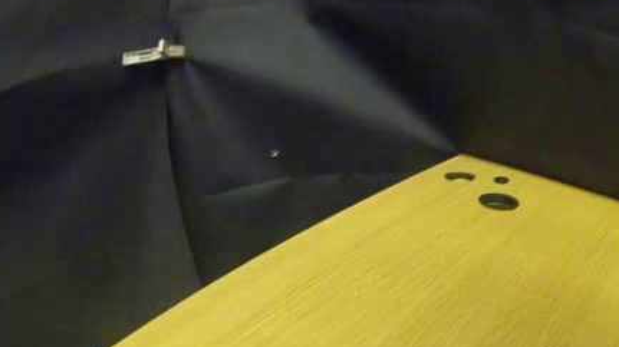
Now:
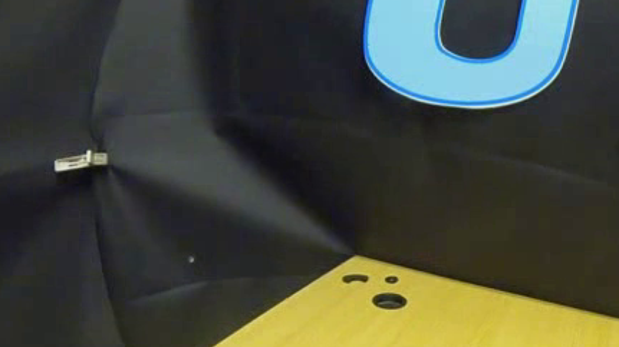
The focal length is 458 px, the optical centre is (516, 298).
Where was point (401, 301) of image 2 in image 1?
[512, 203]
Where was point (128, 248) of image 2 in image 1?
[202, 143]
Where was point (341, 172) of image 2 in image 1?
[454, 60]
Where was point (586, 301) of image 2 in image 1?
out of view
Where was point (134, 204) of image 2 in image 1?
[212, 97]
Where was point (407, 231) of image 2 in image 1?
[524, 130]
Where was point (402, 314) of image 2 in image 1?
[513, 217]
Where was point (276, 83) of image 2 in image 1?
out of view
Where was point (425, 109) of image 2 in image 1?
out of view
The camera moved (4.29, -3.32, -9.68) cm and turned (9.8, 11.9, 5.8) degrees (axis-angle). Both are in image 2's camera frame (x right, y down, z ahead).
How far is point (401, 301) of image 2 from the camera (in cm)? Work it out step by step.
Same point in image 1: (512, 203)
Lens distortion: too large to triangulate
Estimated depth: about 70.7 cm
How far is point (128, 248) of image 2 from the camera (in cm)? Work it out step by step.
Same point in image 1: (202, 143)
Lens distortion: too large to triangulate
Estimated depth: about 57.5 cm
